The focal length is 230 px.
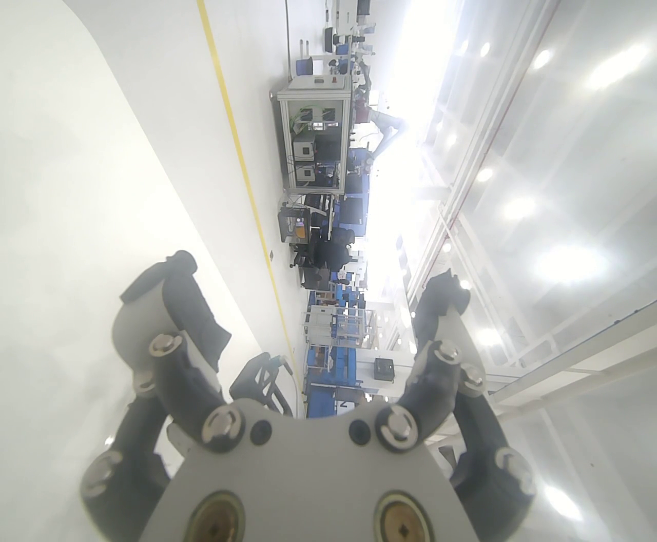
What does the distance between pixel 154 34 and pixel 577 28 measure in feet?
18.65

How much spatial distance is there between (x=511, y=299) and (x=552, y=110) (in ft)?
10.38

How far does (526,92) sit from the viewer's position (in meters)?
4.14

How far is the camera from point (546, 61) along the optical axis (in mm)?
3790

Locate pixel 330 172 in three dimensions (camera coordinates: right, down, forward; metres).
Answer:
(0.207, -1.348, 3.192)

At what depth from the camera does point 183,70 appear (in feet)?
4.07

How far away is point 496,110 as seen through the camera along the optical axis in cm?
460.6

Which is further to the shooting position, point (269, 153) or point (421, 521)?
point (269, 153)

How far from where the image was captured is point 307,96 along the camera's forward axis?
2497mm

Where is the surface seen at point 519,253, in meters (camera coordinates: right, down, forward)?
(3.697, -0.282, 4.169)

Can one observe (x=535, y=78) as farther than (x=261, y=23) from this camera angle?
Yes

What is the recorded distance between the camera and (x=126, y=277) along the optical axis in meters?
0.32

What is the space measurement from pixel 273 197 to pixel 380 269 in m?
4.73

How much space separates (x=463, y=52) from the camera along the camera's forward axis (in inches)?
209.00

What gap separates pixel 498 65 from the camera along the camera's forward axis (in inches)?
180.92

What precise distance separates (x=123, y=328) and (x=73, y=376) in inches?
10.32

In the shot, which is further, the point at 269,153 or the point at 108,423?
the point at 269,153

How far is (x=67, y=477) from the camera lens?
0.23 metres

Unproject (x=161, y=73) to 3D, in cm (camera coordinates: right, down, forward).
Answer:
(-75.0, -95.5, 111.6)

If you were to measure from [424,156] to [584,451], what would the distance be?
6.62 metres

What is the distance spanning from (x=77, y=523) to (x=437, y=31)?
8262 millimetres

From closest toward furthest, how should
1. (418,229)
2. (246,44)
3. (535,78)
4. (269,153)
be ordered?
1. (246,44)
2. (269,153)
3. (535,78)
4. (418,229)

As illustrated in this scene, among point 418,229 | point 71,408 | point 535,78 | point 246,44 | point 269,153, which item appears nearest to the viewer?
point 71,408
